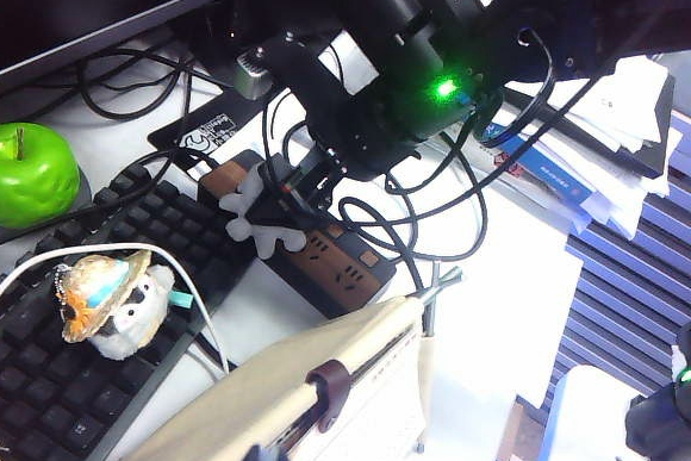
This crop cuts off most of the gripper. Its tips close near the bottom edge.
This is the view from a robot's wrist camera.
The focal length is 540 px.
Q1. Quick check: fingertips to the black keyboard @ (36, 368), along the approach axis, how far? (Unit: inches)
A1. 7.9 inches.

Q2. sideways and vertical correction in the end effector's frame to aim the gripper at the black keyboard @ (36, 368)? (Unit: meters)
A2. Left 0.176 meters / down 0.165 meters.

